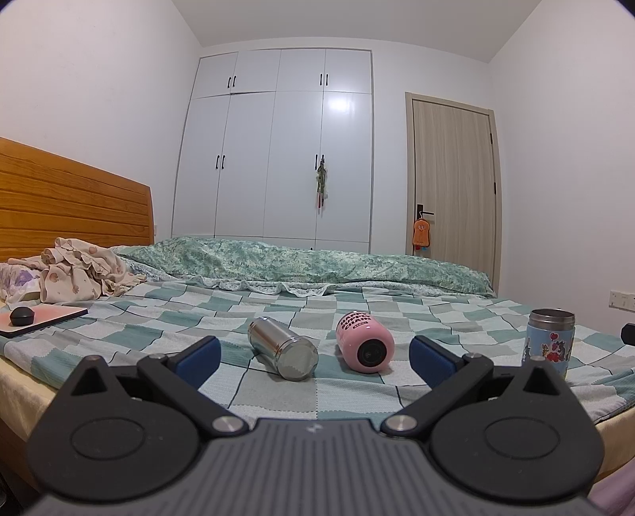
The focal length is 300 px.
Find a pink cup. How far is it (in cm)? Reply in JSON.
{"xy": [363, 347], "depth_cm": 43.5}
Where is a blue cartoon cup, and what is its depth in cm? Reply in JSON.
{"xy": [549, 341], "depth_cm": 31.0}
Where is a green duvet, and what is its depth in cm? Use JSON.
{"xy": [309, 262], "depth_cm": 130.0}
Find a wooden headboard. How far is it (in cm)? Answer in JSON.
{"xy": [71, 210], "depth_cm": 116.1}
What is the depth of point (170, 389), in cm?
7.3
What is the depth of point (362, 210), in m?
2.40
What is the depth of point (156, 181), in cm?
217.3
